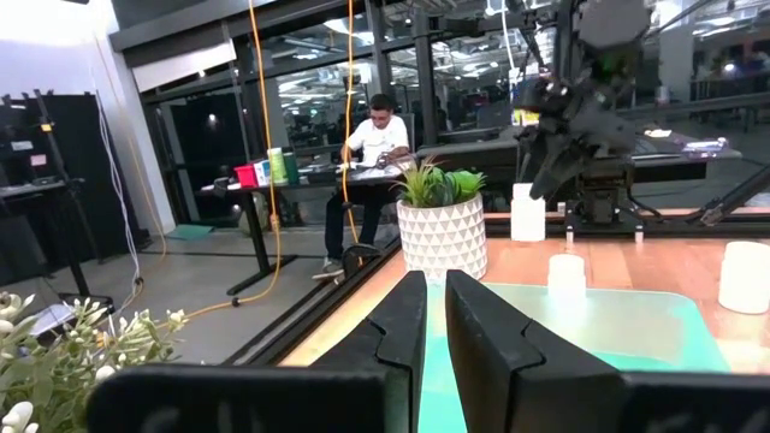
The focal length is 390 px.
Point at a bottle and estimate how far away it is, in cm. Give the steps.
Location: (527, 209)
Edge pixels: (528, 184), (528, 241)
Size in pixels = 241 - 184 = 57 px
Real size ~ 7.0 cm
Distance from the camera = focal length * real size / size in pixels = 390 * 7.0 / 57 = 47.9 cm
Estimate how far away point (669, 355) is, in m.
0.354
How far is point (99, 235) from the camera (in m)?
3.664
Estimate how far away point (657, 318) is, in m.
0.354
